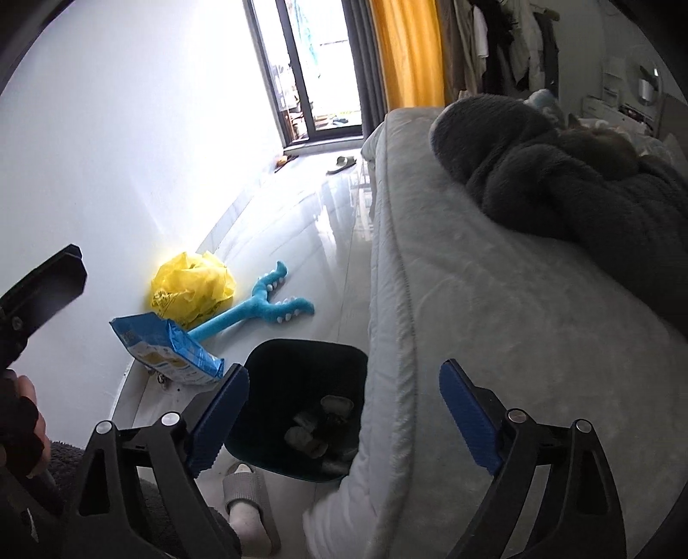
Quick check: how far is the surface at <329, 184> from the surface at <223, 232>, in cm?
Roughly 67.2 centimetres.
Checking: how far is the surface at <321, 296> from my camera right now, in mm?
Roughly 888 millimetres.
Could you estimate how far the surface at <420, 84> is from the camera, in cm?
Roughly 135.7 centimetres.
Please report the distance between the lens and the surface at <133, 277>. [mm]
Roughly 736 millimetres.
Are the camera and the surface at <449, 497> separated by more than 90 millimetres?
Yes.
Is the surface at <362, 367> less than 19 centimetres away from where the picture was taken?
No.
